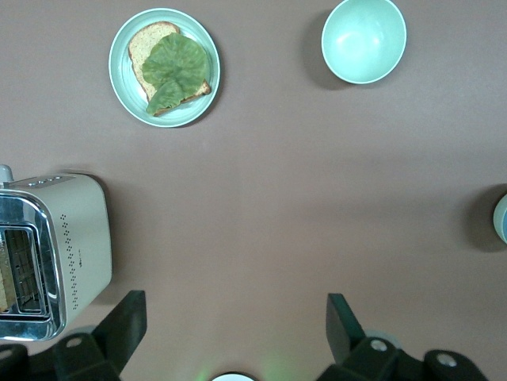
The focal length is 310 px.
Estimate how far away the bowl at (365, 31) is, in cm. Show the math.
Actual size: about 13.4 cm
Opposite edges: (322, 42), (405, 42)
Apparent size = 405 - 322 = 83 px
Depth = focal length * actual size / apparent size = 310 * 13.4 / 83 = 50.0 cm
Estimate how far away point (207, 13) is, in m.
0.540
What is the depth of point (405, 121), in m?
0.568
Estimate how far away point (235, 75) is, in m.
0.562
